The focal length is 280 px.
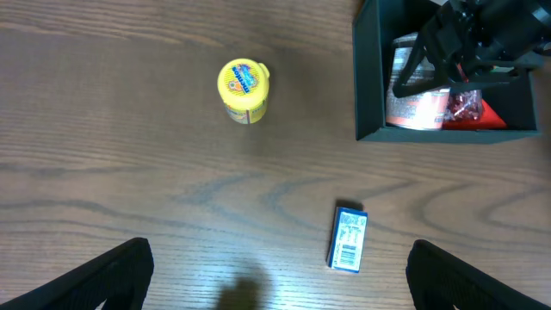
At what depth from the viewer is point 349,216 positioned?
356mm

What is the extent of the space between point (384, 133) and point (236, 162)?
19.4 cm

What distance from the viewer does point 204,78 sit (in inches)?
15.55

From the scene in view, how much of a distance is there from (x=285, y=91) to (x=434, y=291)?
13.69 inches

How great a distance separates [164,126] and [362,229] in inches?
11.61

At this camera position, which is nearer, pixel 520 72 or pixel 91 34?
pixel 520 72

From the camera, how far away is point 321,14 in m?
0.42

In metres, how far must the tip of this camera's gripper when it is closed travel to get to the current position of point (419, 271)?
0.05

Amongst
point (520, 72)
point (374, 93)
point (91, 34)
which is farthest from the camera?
point (91, 34)

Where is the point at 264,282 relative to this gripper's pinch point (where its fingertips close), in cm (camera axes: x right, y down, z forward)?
(-1.5, 13.0, 26.5)

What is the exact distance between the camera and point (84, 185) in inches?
14.33

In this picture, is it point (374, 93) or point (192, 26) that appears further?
point (192, 26)

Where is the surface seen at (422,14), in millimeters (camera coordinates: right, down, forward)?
(197, -192, 376)

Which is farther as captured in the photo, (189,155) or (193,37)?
(193,37)

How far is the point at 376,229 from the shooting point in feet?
1.24

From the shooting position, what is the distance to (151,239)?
1.178 feet

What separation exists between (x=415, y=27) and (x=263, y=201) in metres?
0.33

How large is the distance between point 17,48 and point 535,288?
2.579 ft

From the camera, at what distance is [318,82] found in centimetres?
40.5

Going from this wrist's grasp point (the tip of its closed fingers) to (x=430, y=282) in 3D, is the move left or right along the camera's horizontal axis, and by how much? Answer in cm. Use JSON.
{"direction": "right", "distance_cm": 4.5}

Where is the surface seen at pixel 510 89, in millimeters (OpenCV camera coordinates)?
(297, -83, 351)

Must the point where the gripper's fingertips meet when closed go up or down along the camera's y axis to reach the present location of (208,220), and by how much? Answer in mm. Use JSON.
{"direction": "down", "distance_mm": 52}

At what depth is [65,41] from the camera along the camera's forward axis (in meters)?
0.39

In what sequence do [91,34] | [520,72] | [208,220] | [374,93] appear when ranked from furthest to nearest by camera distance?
[91,34] > [208,220] > [374,93] > [520,72]

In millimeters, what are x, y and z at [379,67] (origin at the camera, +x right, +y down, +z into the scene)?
(121, -104, 331)

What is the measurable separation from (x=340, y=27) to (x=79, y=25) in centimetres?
37.9

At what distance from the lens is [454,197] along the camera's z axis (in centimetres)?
39.1
